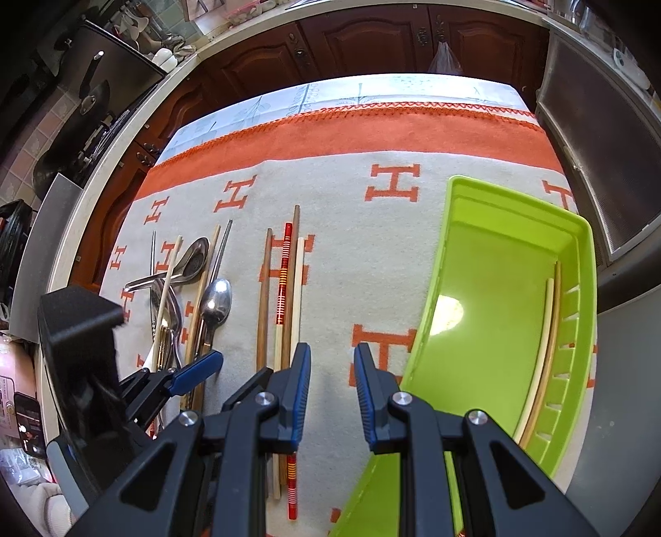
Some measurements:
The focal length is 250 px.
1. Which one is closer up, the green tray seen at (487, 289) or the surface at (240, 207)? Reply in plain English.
The nearer to the camera, of the green tray seen at (487, 289) and the surface at (240, 207), is the green tray seen at (487, 289).
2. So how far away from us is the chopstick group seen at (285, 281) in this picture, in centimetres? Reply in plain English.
The depth of the chopstick group seen at (285, 281) is 20.2 cm.
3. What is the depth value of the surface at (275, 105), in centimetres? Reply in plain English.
From where the picture was taken, the surface at (275, 105) is about 31.5 cm away.
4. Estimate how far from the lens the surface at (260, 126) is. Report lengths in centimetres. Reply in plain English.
The distance from the camera to the surface at (260, 126) is 29.3 cm.
